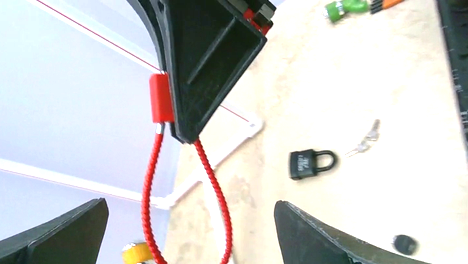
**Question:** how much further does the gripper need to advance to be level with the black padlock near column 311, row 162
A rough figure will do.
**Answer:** 27 cm.

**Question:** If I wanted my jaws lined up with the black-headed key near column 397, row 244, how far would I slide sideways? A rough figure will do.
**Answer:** 29 cm to the right.

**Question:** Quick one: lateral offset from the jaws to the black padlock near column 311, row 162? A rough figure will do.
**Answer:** 21 cm to the right.

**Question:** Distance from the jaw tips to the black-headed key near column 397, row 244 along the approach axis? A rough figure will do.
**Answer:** 10 cm.

